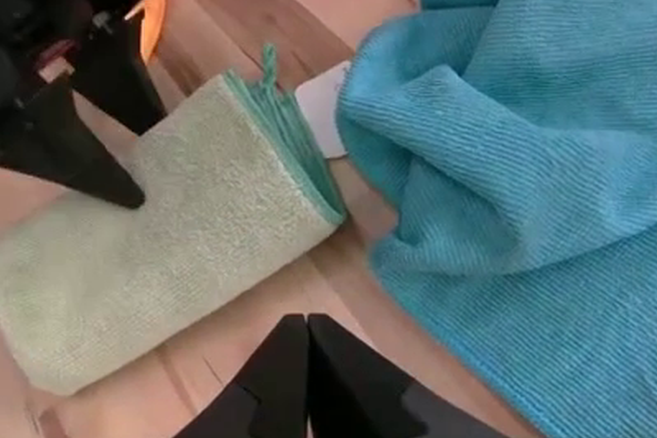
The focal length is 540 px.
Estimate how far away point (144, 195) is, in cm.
24.8
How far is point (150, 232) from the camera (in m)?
0.250
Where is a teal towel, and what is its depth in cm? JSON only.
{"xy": [559, 104], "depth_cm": 21.4}
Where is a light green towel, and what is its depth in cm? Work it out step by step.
Pixel: (102, 275)
Endpoints: (3, 330), (308, 134)
Apparent size = sqrt((308 - 3)^2 + (330 - 134)^2) = 363 px
True size ≈ 18.7 cm
Depth = focal length * true size / apparent size = 540 * 18.7 / 363 = 27.8 cm
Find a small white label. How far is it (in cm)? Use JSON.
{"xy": [318, 93], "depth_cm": 28.8}
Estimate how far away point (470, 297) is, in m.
0.222
